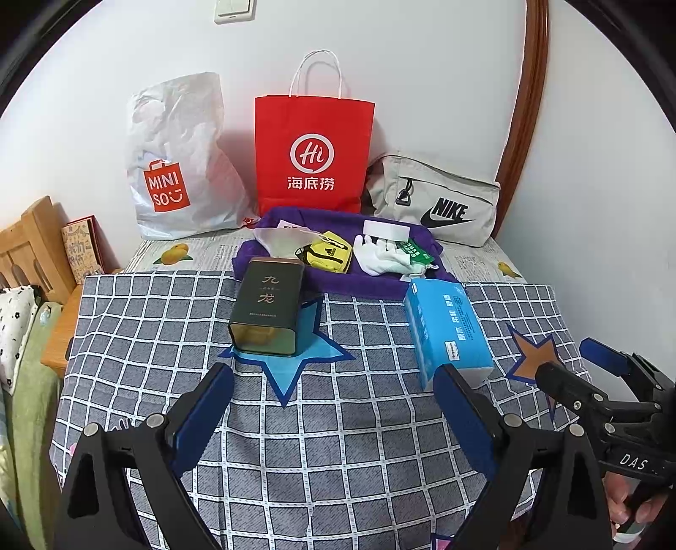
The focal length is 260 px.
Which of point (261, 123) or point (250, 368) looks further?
point (261, 123)

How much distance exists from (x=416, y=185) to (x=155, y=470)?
1.951ft

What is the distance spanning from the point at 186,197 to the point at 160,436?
45.2cm

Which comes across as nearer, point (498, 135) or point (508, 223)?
point (498, 135)

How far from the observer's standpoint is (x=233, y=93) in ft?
1.39

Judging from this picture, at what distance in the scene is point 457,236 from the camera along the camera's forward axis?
560mm

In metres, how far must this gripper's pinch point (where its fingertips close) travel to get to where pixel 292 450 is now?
0.17

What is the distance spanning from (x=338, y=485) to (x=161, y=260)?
474mm

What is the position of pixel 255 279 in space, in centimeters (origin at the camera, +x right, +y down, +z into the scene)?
(-10.1, -1.9, 32.5)

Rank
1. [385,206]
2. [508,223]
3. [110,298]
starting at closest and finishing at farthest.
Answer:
[110,298] < [385,206] < [508,223]

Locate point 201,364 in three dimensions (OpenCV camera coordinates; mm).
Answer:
(-168, 89, 291)

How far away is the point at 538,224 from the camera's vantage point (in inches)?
22.39

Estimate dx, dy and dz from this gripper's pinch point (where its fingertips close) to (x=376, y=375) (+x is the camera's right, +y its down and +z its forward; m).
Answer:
(0.054, 0.068, 0.182)

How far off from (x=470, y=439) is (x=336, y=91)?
0.65 meters

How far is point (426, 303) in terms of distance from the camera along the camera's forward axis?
336 mm

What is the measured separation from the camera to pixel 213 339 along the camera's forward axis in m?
0.32

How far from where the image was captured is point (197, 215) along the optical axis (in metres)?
0.43

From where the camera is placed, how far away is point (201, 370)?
286 mm

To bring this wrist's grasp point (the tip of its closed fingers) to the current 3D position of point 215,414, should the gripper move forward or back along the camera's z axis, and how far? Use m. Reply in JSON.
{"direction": "back", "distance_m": 0.045}

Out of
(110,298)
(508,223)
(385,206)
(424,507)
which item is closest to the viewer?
(424,507)

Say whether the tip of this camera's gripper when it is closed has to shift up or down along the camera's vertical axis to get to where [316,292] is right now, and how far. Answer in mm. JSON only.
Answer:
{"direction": "up", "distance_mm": 36}

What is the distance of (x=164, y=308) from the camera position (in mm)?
338

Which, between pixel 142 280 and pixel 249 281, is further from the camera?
pixel 142 280

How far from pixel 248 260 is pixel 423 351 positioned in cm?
26.8

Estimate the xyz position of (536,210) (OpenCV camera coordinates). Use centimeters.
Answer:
(60.3, -24.8, 56.5)

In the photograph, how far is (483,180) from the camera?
521 mm

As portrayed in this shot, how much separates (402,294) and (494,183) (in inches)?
16.99
